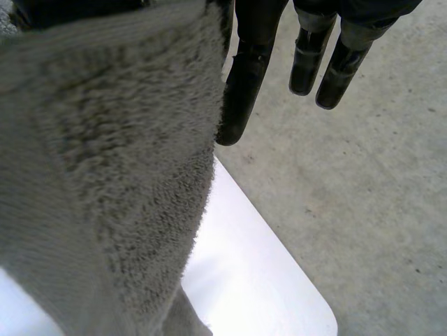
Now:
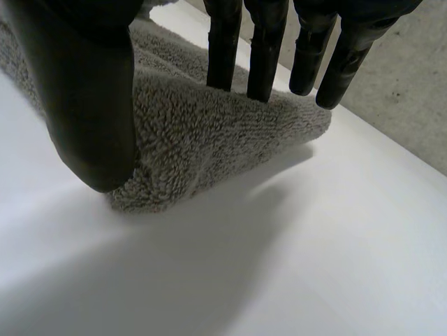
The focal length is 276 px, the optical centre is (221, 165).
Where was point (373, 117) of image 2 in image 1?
[233, 170]
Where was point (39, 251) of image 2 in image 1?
out of view
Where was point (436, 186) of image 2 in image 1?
[249, 229]
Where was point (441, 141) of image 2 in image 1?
[269, 198]
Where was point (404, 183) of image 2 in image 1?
[219, 221]
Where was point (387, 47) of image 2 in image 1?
[250, 122]
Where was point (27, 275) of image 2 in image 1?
out of view
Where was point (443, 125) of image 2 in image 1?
[272, 187]
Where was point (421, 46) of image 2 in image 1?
[268, 128]
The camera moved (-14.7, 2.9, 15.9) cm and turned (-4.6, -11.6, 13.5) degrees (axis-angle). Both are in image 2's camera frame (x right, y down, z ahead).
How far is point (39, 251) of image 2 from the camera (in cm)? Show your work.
Same point in image 1: out of view, so can't triangulate
Estimated depth ≈ 18.2 cm
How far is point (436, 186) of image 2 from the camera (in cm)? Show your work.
Same point in image 1: (249, 229)
Lens distortion: small
Corrected for the turn = (249, 229) rotated by (4.6, 11.6, -13.5) degrees = (318, 193)
Shift in x = 318 - 436 = -118 px
Pixels from centre = 318 - 221 = 97 px
Depth = (focal length · move right - pixels from centre · move ahead) / shift = (276 · (-14.7) - 97 · 15.9) / (-118) = (-4057.2 - 1542.3) / (-118) = -5599.5 / (-118) = 47.5 cm
